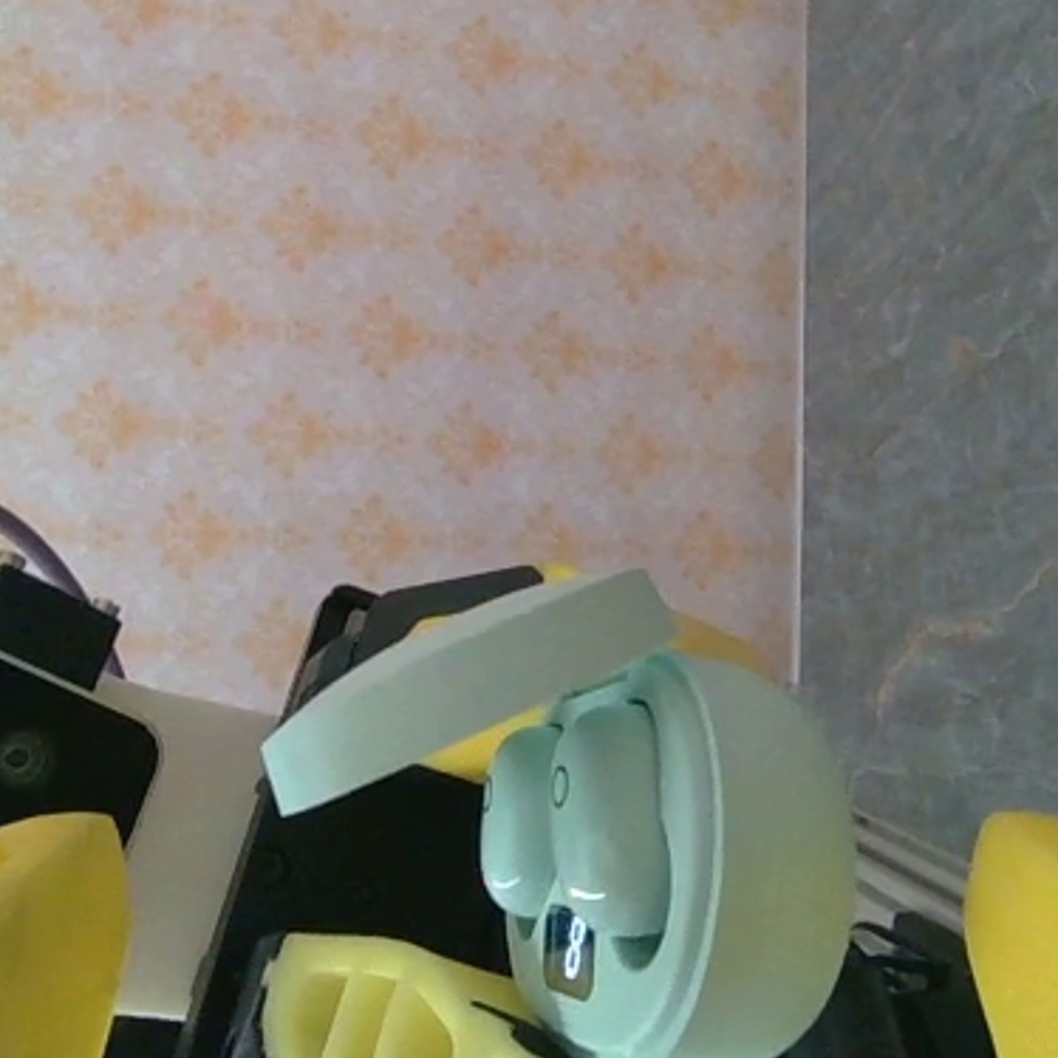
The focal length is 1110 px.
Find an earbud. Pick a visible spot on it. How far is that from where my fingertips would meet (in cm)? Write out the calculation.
Where the fingertips would meet: pixel (547, 862), depth ≈ 9.3 cm
Earbud: pixel (609, 850), depth ≈ 9.9 cm
Forward = object depth - fingertip depth = 9.9 - 9.3 = 0.6 cm
Right of the fingertips ≈ 0.6 cm
Down from the fingertips ≈ 0.1 cm
Total distance = √(forward² + right² + down²) = √(0.6² + 0.6² + 0.1²) = 0.9 cm
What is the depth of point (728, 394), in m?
0.848
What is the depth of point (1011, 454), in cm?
55.6
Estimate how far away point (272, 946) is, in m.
0.153
